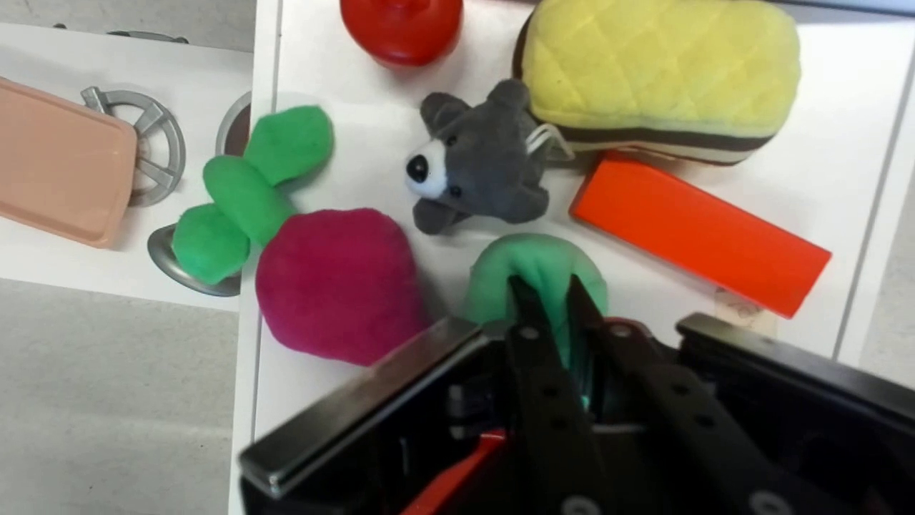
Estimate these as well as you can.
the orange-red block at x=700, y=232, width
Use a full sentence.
The real-world width of the orange-red block at x=700, y=232 is close to 0.029 m.
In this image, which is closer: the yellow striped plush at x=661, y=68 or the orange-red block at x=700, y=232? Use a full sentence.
Weighing the yellow striped plush at x=661, y=68 against the orange-red block at x=700, y=232 for camera distance, the nearer is the yellow striped plush.
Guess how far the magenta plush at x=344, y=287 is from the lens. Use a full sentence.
The camera is separated from the magenta plush at x=344, y=287 by 0.183 m.
